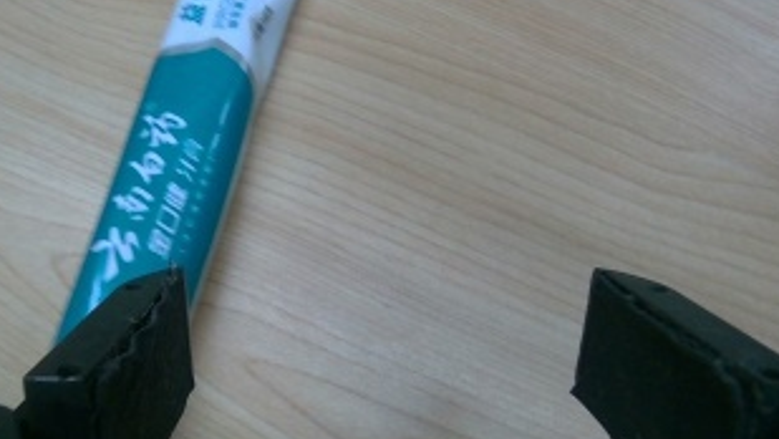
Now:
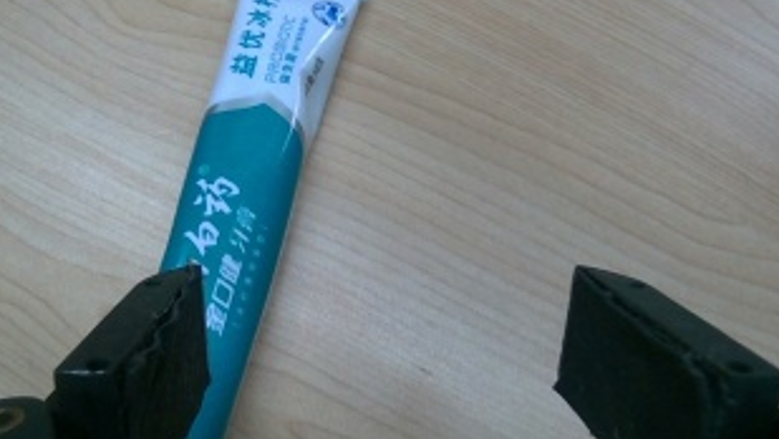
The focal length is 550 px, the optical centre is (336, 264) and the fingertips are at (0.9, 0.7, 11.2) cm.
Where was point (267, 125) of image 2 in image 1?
[216, 67]
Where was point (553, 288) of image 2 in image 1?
[516, 219]
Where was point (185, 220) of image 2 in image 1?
[130, 152]
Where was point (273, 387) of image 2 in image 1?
[226, 325]
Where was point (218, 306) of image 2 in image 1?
[163, 231]
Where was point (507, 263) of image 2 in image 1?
[467, 197]
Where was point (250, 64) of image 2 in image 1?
[200, 13]
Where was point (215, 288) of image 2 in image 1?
[160, 215]
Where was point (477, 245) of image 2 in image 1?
[435, 181]
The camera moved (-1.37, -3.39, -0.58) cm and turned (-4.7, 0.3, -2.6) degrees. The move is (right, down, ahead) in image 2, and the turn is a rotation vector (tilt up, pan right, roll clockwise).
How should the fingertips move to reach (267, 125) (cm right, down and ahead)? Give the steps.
In image 1: (216, 67)
Lens distortion: small
Corrected for the turn = (216, 67) rotated by (4.7, -0.3, 2.6) degrees = (219, 9)
Shift in y = 9 − 125 = -116 px
Pixels from centre = 9 − 264 = -255 px
Depth = (focal length × move down − pixels from centre × move ahead) ÷ shift = (550 × (-3.39) − (-255) × (-0.58)) ÷ (-116) = (-1864.5 − 147.9) ÷ (-116) = -2012.4 ÷ (-116) = 17.3 cm
Right of the camera = (x − centre x) × depth ÷ focal length = (267 − 336) × 17.3 ÷ 550 = -2.2 cm
Down from the camera = (y − centre y) × depth ÷ focal length = (125 − 264) × 17.3 ÷ 550 = -4.4 cm
Offset = (right, down, depth) − fingertips = (-2.2, -4.4, 17.3) − (0.9, 0.7, 11.2) = (-3.1, -5.1, 6.1) cm
Would closing now pinch that exact spot? no
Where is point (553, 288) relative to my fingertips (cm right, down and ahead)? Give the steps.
In image 1: (516, 219)
Lens distortion: small
Corrected for the turn = (516, 219) rotated by (4.7, -0.3, 2.6) degrees = (517, 182)
Shift in y = 182 − 288 = -106 px
Pixels from centre = 182 − 264 = -82 px
Depth = (focal length × move down − pixels from centre × move ahead) ÷ shift = (550 × (-3.39) − (-82) × (-0.58)) ÷ (-106) = (-1864.5 − 47.56) ÷ (-106) = -1912.06 ÷ (-106) = 18.0 cm
Right of the camera = (x − centre x) × depth ÷ focal length = (553 − 336) × 18.0 ÷ 550 = 7.1 cm
Down from the camera = (y − centre y) × depth ÷ focal length = (288 − 264) × 18.0 ÷ 550 = 0.8 cm
Offset = (right, down, depth) − fingertips = (7.1, 0.8, 18.0) − (0.9, 0.7, 11.2) = (6.2, 0.1, 6.8) cm
Would closing now pinch that exact spot? no
